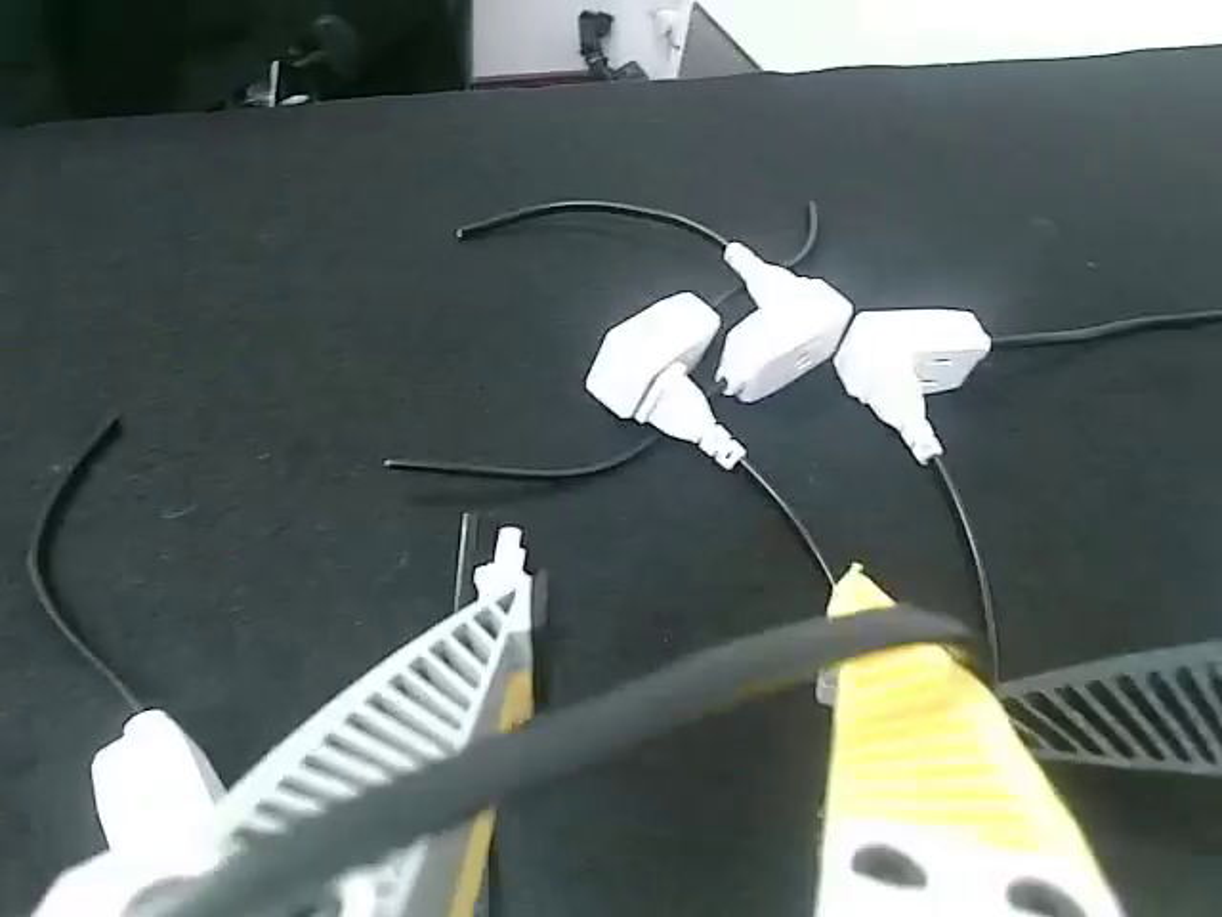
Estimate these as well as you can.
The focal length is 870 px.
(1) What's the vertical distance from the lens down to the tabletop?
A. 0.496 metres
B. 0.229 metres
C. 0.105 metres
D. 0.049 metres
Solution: B
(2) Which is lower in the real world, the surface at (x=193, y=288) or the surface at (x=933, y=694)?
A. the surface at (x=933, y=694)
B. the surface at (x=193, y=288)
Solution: B
